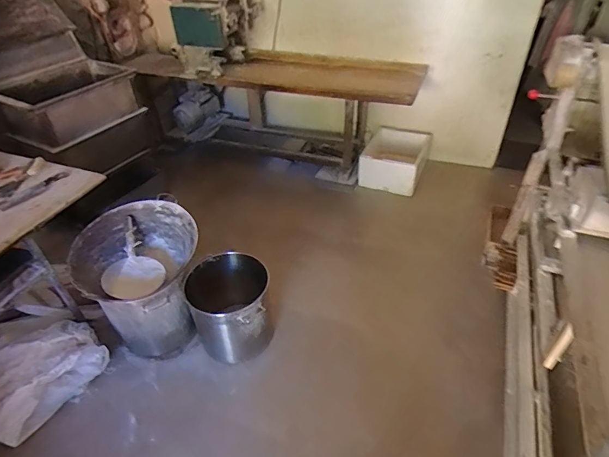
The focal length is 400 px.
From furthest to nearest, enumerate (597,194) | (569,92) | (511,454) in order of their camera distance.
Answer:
(569,92) → (511,454) → (597,194)

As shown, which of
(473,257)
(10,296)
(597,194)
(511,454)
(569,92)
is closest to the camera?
(597,194)

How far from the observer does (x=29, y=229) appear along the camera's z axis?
4.600 feet

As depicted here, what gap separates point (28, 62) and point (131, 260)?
1485 millimetres

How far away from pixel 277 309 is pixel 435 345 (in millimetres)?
744

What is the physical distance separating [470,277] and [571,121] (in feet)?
2.73

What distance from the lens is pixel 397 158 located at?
99.63 inches

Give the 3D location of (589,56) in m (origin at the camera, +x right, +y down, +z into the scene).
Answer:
(1.077, -0.649, 1.496)

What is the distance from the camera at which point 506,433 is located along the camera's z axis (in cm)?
139.3

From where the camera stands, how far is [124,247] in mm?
1733

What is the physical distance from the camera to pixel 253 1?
251.4 centimetres

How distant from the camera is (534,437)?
124.8 cm

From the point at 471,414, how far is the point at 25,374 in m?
1.70

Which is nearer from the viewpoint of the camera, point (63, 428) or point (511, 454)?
point (511, 454)

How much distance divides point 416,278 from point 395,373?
1.603 feet

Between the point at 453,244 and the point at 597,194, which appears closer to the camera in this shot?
the point at 597,194

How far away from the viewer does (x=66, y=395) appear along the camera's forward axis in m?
1.56

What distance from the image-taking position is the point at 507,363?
1.59 meters

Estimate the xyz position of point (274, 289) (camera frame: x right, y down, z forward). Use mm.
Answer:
(-145, 304, 1990)

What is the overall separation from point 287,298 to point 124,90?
4.959 ft

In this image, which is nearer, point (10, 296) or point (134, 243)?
point (10, 296)

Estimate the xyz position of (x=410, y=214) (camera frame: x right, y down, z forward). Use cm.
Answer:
(63.0, -8.2, 237.1)

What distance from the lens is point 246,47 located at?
2.64 metres
